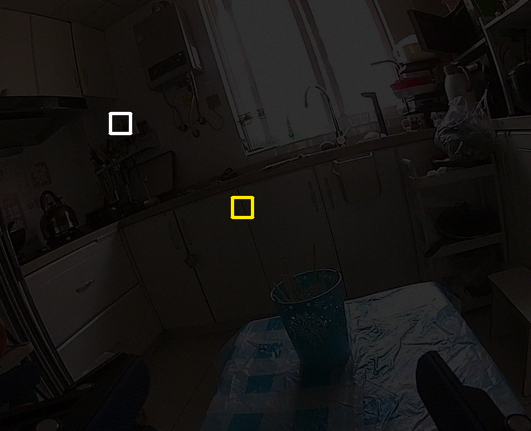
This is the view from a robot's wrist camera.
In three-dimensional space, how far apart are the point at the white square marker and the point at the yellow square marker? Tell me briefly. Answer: 131 centimetres or so.
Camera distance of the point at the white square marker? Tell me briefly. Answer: The depth is 220 centimetres.
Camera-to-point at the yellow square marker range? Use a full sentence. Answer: The point at the yellow square marker sits about 159 centimetres away.
